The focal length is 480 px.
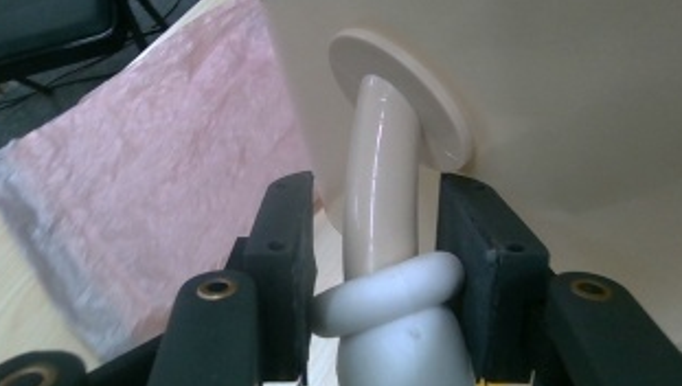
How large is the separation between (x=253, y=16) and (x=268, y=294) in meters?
0.426

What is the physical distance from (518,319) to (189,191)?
0.312 meters

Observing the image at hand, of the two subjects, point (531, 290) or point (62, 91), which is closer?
point (531, 290)

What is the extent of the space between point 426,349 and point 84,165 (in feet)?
1.188

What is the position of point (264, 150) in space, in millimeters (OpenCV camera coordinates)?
(-60, -34, 371)

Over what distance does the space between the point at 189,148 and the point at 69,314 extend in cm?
15.0

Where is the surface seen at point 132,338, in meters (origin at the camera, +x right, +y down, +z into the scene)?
(-0.124, 0.087, 0.282)

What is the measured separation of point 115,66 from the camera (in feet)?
4.600

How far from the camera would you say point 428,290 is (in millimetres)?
85

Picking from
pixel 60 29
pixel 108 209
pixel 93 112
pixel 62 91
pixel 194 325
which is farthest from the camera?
pixel 62 91

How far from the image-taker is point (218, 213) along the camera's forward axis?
0.344 m

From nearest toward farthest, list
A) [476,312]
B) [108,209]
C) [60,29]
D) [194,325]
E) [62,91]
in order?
[194,325] < [476,312] < [108,209] < [60,29] < [62,91]

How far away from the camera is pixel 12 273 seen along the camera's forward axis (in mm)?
338

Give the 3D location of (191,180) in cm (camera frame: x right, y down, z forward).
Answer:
(-11.4, -0.9, 36.1)

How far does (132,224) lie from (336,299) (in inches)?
11.36

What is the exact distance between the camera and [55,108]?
1.342 metres

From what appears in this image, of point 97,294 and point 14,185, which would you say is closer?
point 97,294

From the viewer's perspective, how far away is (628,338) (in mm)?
63

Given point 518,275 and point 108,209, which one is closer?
point 518,275

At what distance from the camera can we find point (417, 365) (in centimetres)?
8.1

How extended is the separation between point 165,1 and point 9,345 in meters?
1.489

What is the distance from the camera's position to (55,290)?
0.297 m

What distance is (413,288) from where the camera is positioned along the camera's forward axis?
0.084m
